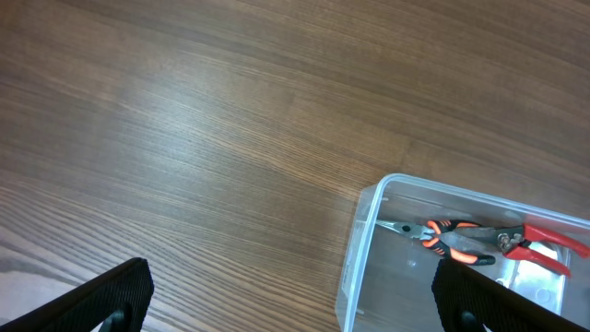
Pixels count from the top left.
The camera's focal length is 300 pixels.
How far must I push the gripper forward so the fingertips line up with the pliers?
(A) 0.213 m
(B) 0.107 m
A
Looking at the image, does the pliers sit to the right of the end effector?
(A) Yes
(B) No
A
